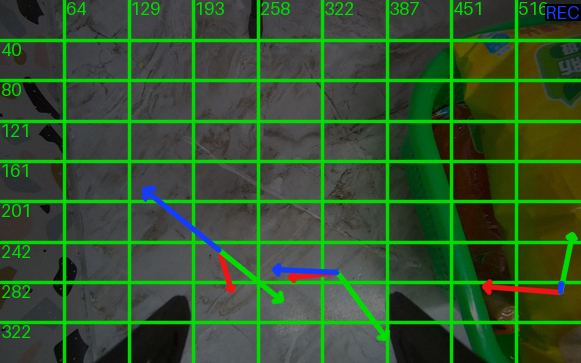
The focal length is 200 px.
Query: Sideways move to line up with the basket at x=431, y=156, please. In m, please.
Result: 0.104 metres right.
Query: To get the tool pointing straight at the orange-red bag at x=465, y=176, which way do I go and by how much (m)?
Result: 0.164 metres right; 0.013 metres up.
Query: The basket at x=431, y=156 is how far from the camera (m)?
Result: About 0.147 metres.
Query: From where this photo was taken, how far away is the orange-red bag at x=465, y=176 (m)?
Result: About 0.187 metres.
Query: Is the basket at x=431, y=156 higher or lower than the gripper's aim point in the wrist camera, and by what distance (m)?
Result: 0.041 metres up.
